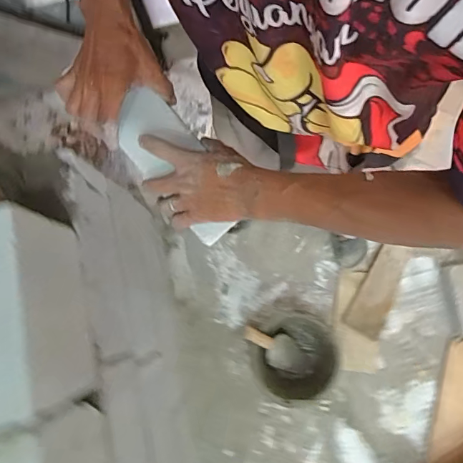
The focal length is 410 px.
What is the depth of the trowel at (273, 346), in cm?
113.0
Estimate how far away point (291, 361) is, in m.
1.069
